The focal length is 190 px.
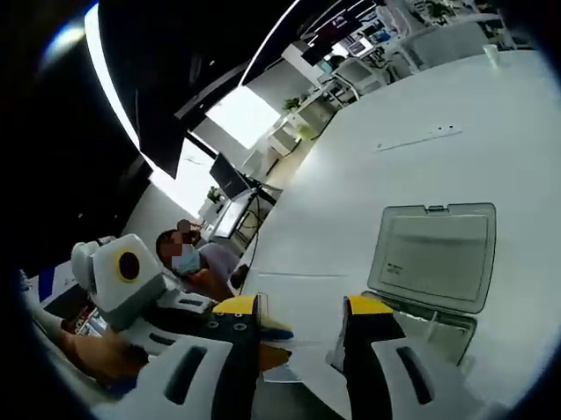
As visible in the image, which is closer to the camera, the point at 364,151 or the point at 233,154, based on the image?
the point at 364,151

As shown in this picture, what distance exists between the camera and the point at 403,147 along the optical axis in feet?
1.258

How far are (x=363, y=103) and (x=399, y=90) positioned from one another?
0.260 meters

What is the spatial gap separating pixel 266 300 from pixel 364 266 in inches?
11.26

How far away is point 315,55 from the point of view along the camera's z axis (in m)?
2.680

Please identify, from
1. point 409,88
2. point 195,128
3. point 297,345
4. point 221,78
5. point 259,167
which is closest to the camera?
point 297,345

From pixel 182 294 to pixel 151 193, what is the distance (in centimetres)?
441.5

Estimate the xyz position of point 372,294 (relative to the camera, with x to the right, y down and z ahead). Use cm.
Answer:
(12.0, 11.1, 20.4)

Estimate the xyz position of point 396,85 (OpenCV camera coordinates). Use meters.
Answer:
(0.560, -0.629, 0.634)

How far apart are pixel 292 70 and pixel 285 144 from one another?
10.008 feet

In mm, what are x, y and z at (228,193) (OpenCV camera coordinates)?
(-314, -101, 1090)

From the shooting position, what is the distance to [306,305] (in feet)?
1.116

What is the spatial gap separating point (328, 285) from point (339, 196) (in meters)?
0.254

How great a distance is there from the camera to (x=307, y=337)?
0.925ft

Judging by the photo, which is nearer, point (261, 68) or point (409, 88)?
point (409, 88)

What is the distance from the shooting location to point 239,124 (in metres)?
4.432

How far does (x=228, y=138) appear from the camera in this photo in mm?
4325

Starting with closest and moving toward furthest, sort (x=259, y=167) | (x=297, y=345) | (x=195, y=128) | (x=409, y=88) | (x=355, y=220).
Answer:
(x=297, y=345), (x=355, y=220), (x=409, y=88), (x=259, y=167), (x=195, y=128)

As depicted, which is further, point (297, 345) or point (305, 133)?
point (305, 133)

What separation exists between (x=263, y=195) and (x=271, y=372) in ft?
2.875

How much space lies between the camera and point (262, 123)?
4.629m

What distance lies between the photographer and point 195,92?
3221 mm

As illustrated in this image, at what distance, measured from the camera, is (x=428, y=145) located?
311 millimetres
